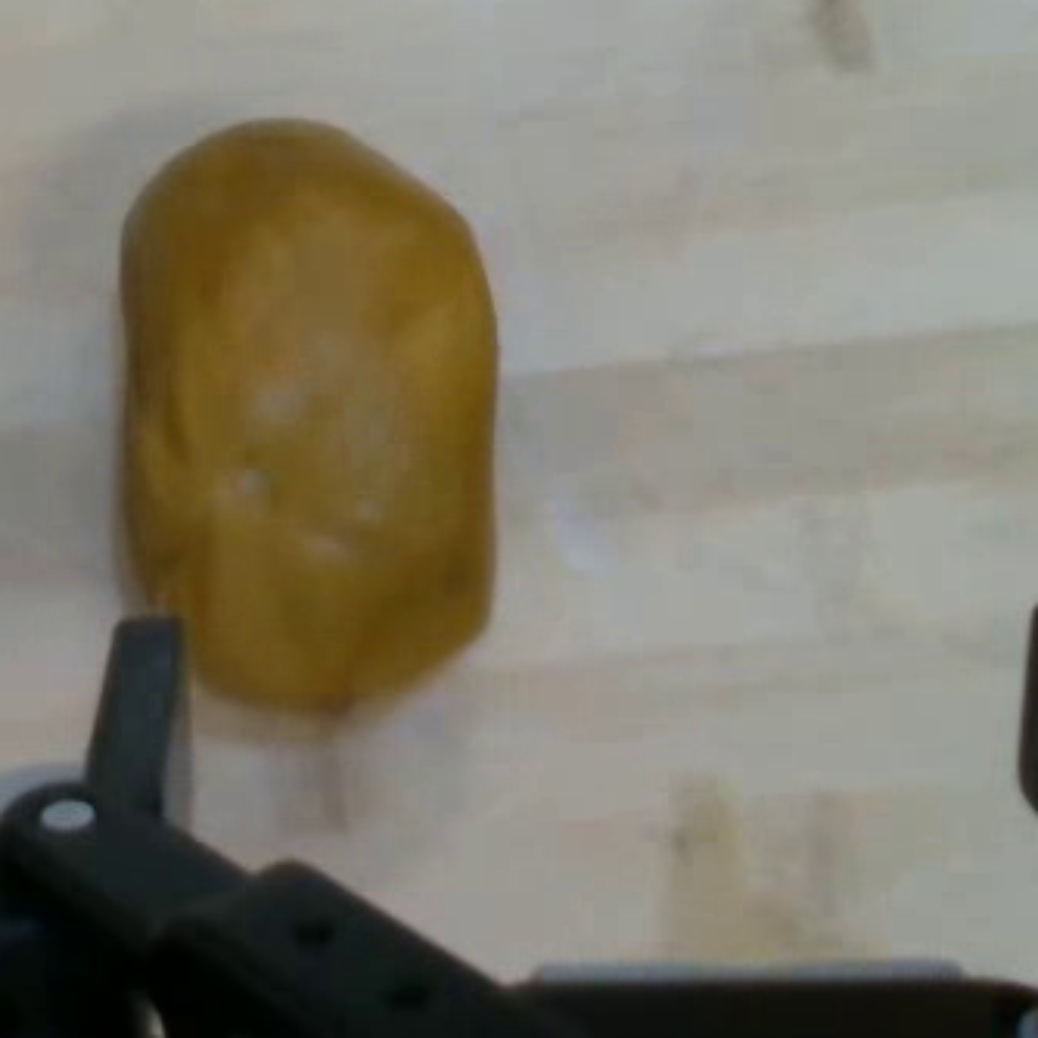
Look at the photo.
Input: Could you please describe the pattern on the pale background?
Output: Faint streaks, like wood grain
Input: Check the length of the potato at 312,414. In centimeters, please.
Output: 9.2 centimetres
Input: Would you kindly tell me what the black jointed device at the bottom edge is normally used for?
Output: It is normally used for gripping and picking up objects.
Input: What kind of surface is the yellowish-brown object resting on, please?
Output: A light wooden surface
Input: i wonder if the potato at 312,414 is wider than 3 centimetres
(Y/N)
Output: Y
